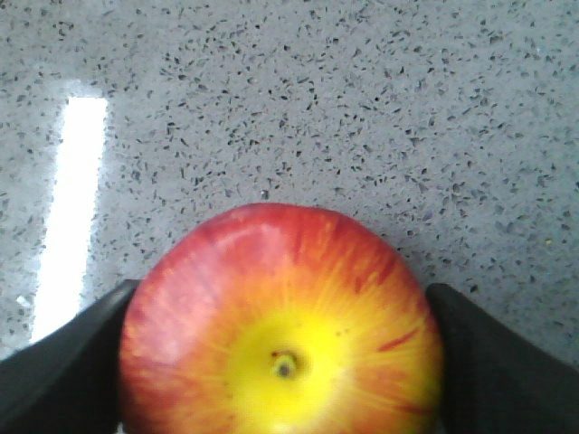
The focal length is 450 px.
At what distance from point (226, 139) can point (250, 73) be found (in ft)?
0.084

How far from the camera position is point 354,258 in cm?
9.3

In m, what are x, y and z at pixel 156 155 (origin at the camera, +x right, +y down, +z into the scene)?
(-0.047, -0.017, 0.158)

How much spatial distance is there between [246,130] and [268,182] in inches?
0.79

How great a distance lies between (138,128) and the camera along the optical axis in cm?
15.9

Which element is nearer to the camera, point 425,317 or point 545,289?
point 425,317

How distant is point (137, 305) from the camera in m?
0.097

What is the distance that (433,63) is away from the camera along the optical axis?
16.1 cm

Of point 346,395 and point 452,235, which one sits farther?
point 452,235

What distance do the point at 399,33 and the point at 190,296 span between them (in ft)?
0.403

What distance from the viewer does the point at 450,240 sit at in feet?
0.504

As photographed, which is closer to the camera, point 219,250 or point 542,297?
point 219,250

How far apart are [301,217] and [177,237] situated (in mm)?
70

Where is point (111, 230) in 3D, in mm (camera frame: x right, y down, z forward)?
(-61, 10, 155)

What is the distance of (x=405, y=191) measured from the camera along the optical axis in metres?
0.155

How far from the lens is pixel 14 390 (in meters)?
0.070

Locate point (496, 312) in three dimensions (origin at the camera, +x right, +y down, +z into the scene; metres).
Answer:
(0.069, 0.037, 0.150)

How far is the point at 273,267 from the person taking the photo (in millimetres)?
91

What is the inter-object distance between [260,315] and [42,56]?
0.134 metres

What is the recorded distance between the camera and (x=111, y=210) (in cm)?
15.6

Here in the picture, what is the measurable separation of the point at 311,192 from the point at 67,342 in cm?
9.1
